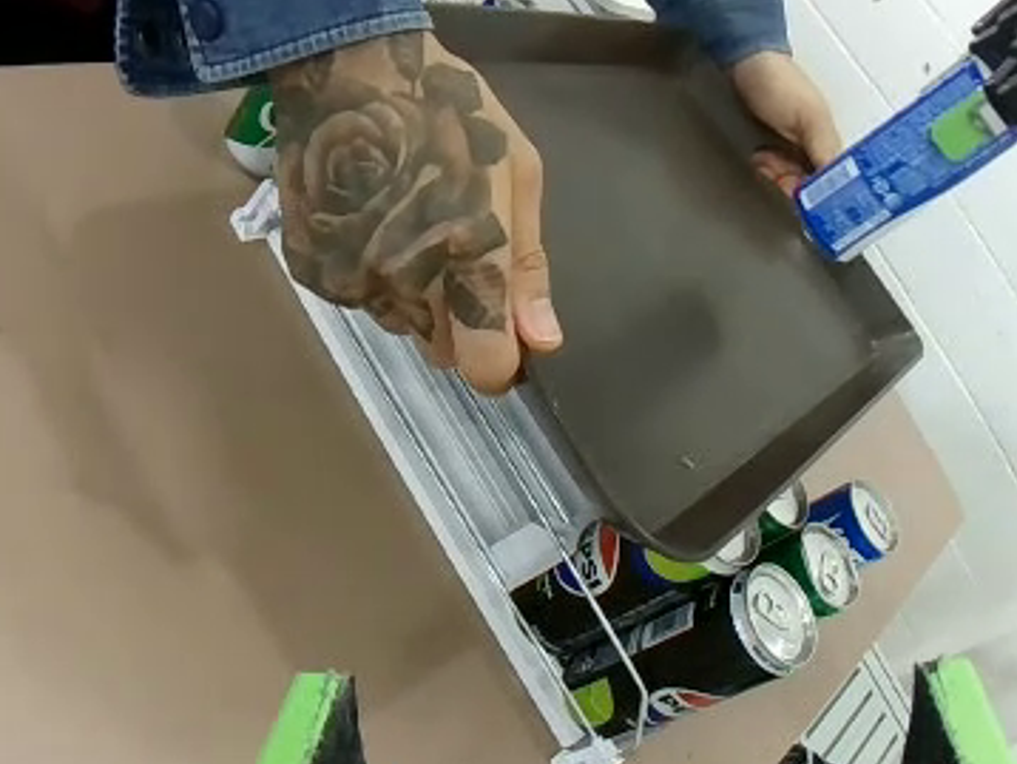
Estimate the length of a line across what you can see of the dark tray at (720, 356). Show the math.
Actual span ≈ 30.6 cm
Opposite edges: (449, 10), (800, 471)
Span in pixels = √((800 - 449)² + (471 - 10)²) = 579 px
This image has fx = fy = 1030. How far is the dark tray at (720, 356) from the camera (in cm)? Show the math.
Distance from the camera = focal length × actual span / span in pixels = 1030 × 30.6 / 579 = 54.4 cm
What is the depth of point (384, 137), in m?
0.357
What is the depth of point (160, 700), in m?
0.422
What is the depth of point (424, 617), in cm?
53.3
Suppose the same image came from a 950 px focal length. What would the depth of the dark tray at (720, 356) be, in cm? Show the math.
Distance from the camera = focal length × actual span / span in pixels = 950 × 30.6 / 579 = 50.2 cm
